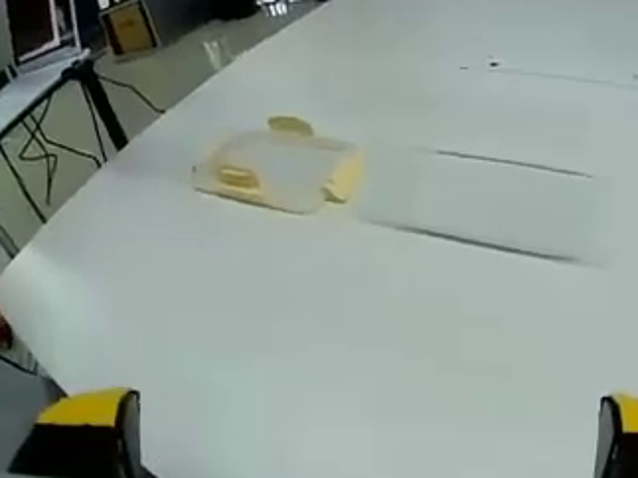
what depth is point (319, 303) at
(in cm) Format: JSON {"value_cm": 30.3}
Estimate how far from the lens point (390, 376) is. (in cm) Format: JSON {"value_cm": 24.9}
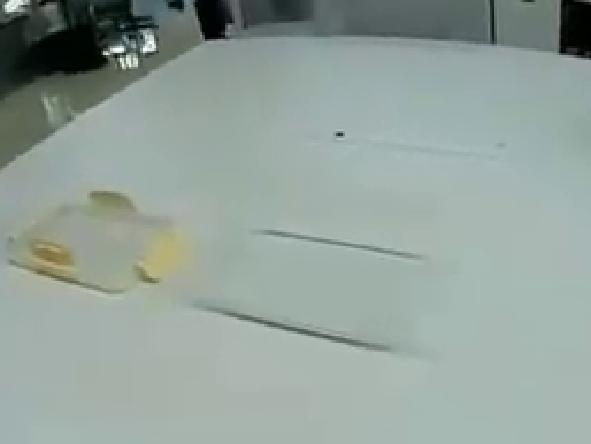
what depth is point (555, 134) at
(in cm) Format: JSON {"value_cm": 58.2}
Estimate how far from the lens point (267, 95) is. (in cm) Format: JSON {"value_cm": 77.1}
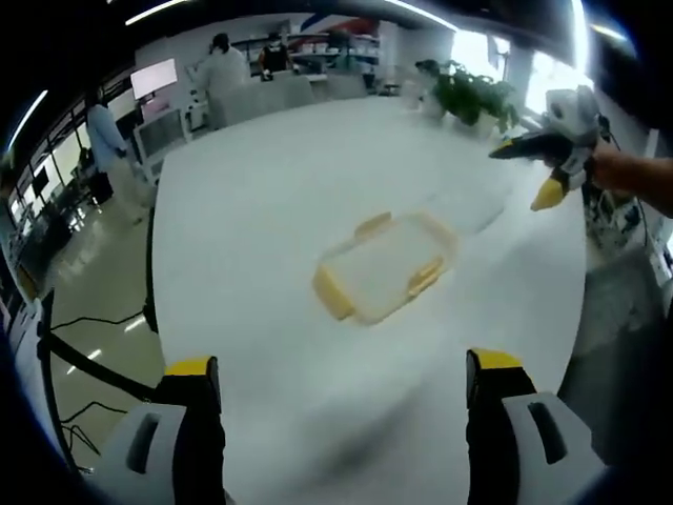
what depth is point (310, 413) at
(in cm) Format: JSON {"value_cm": 17.0}
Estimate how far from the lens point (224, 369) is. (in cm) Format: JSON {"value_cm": 19.4}
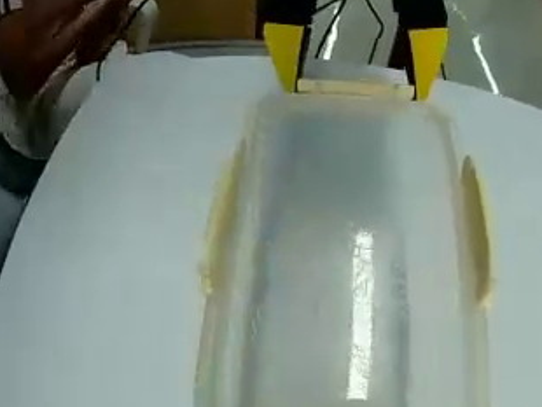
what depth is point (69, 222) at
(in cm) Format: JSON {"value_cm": 31.6}
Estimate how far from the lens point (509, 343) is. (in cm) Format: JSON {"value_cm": 23.1}
